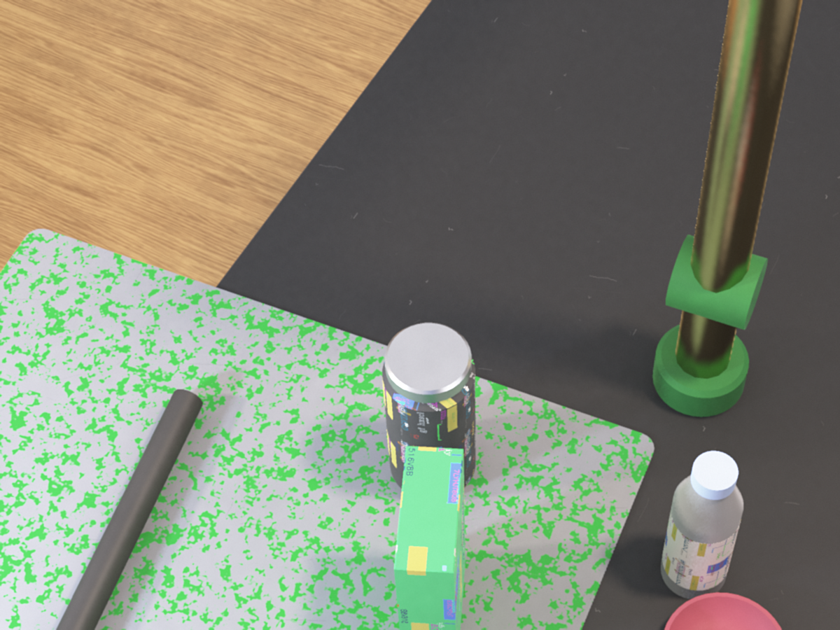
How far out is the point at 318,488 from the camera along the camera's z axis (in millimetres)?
1317

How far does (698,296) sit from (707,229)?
7.4 cm

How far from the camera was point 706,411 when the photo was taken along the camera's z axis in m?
1.34

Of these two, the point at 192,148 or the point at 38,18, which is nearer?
the point at 192,148

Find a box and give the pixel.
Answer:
[431,540]

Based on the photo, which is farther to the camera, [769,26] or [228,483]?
[228,483]

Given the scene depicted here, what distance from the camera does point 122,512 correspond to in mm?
1281

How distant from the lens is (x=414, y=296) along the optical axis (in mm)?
1421

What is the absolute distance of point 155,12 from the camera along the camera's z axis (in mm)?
2749

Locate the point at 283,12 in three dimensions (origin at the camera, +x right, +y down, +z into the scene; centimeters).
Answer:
(-21.6, -48.0, 274.2)

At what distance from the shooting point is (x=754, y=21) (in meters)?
0.99

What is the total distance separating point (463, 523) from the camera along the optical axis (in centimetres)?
121.1

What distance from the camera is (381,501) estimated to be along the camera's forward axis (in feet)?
4.29

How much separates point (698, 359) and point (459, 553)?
265 mm

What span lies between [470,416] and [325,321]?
0.715 feet

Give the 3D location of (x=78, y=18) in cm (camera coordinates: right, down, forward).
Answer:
(-54.2, -47.1, 274.7)

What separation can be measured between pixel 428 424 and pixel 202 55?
159.4 centimetres

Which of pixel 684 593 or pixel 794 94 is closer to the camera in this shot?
pixel 684 593
